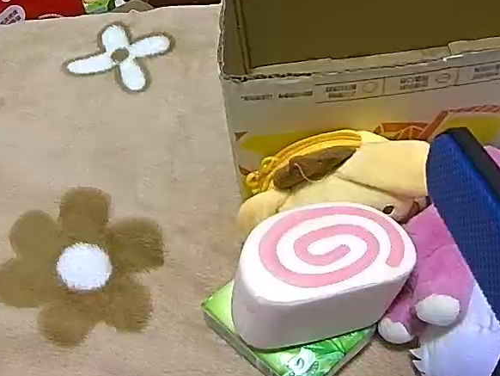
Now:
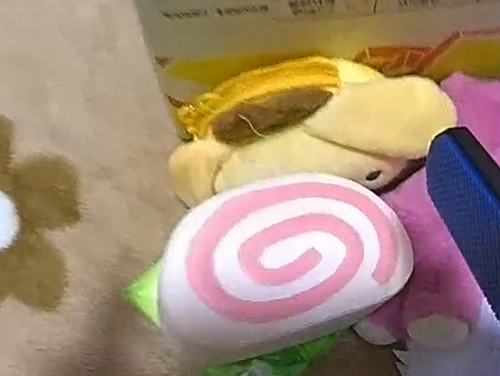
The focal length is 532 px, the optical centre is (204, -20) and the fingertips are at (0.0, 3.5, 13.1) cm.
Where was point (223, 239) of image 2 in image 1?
[282, 237]
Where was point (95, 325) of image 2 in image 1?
[173, 340]
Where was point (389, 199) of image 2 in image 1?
[400, 224]
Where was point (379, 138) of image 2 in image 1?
[392, 179]
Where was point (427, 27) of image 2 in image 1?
[423, 107]
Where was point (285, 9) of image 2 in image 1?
[323, 94]
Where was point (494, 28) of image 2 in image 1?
[473, 106]
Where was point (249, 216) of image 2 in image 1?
[300, 224]
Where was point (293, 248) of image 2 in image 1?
[331, 243]
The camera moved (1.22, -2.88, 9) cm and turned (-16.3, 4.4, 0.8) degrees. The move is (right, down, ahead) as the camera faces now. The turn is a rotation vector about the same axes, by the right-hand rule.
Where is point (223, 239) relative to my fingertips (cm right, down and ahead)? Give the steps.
In image 1: (282, 237)
Lens distortion: noticeable, but triangulation still works here
Without the rotation = (282, 237) rotated by (16.3, -4.4, -0.8) degrees = (238, 67)
Disparity in y = 67 - 239 = -172 px
Pixels from centre = 67 - (-20) = 87 px
Depth = (focal length · move down - pixels from centre · move ahead) / disparity = (532 · (-2.88) - 87 · 9) / (-172) = (-1532.16 - 783) / (-172) = -2315.16 / (-172) = 13.5 cm
Right of the camera ≈ 0.5 cm
Down from the camera ≈ 7.2 cm
From the fingertips = (right, down, depth) - fingertips = (0.5, 7.2, 13.5) - (0.0, 3.5, 13.1) = (0.5, 3.7, 0.4) cm
If I closed now, would that point be between the fingertips? no
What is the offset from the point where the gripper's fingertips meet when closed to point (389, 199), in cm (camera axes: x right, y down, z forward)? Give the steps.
In image 1: (400, 224)
Lens distortion: too large to triangulate
Depth by eye ≈ 17.8 cm
Right of the camera ≈ 6.9 cm
Down from the camera ≈ 8.1 cm
From the fingertips = (right, down, depth) - fingertips = (6.9, 8.1, 17.8) - (0.0, 3.5, 13.1) = (6.9, 4.6, 4.7) cm
If I closed now, would that point be between the fingertips? no
